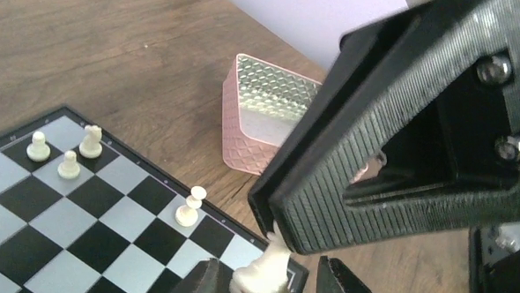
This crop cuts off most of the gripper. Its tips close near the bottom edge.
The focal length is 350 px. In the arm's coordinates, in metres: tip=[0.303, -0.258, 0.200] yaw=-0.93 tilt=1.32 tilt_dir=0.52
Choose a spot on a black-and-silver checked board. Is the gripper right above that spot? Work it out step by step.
Black-and-silver checked board: pixel (85, 252)
Spot straight below the gripper: (270, 280)
Offset right in the image ≈ -0.066 m
Offset up in the image ≈ 0.089 m
Image right, in the arm's axes = (cos(yaw), sin(yaw)) = (cos(-0.93), sin(-0.93)) = (0.598, -0.802)
Image up, in the arm's axes = (-sin(yaw), cos(yaw)) = (0.802, 0.598)
Move = offset right × image right + offset up × image up = -0.066 × (0.598, -0.802) + 0.089 × (0.802, 0.598) = (0.032, 0.106) m
Target = tip + move = (0.303, -0.258) + (0.032, 0.106) = (0.335, -0.152) m
Distance to move = √(0.032² + 0.106²) = 0.111 m
Lined up (within 0.02 m)? 0.111 ≥ 0.02, so no
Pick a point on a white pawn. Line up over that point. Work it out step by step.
White pawn: pixel (38, 151)
Spot straight below the gripper: (270, 280)
Offset right in the image ≈ -0.129 m
Offset up in the image ≈ 0.158 m
Image right, in the arm's axes = (cos(yaw), sin(yaw)) = (cos(-0.93), sin(-0.93)) = (0.598, -0.802)
Image up, in the arm's axes = (-sin(yaw), cos(yaw)) = (0.802, 0.598)
Move = offset right × image right + offset up × image up = -0.129 × (0.598, -0.802) + 0.158 × (0.802, 0.598) = (0.050, 0.198) m
Target = tip + move = (0.303, -0.258) + (0.050, 0.198) = (0.353, -0.060) m
Distance to move = √(0.050² + 0.198²) = 0.204 m
Lined up before moving (within 0.02 m)? 0.204 ≥ 0.02, so no
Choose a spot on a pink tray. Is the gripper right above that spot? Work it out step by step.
Pink tray: pixel (267, 98)
Spot straight below the gripper: (270, 280)
Offset right in the image ≈ 0.078 m
Offset up in the image ≈ 0.402 m
Image right, in the arm's axes = (cos(yaw), sin(yaw)) = (cos(-0.93), sin(-0.93)) = (0.598, -0.802)
Image up, in the arm's axes = (-sin(yaw), cos(yaw)) = (0.802, 0.598)
Move = offset right × image right + offset up × image up = 0.078 × (0.598, -0.802) + 0.402 × (0.802, 0.598) = (0.369, 0.178) m
Target = tip + move = (0.303, -0.258) + (0.369, 0.178) = (0.672, -0.080) m
Distance to move = √(0.369² + 0.178²) = 0.410 m
Lined up (within 0.02 m)? 0.410 ≥ 0.02, so no
